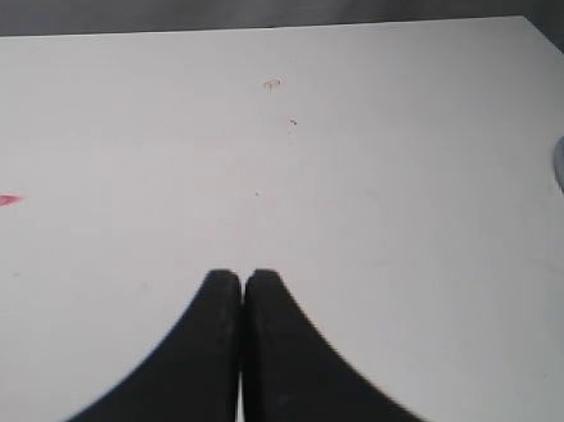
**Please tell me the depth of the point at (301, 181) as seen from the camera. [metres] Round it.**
0.45 m

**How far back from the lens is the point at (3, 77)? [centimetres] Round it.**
57 cm

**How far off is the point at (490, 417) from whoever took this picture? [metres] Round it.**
0.31 m

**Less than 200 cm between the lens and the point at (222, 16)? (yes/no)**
Yes

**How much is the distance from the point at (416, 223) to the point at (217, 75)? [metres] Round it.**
0.25 m

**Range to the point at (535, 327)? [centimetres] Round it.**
35 cm

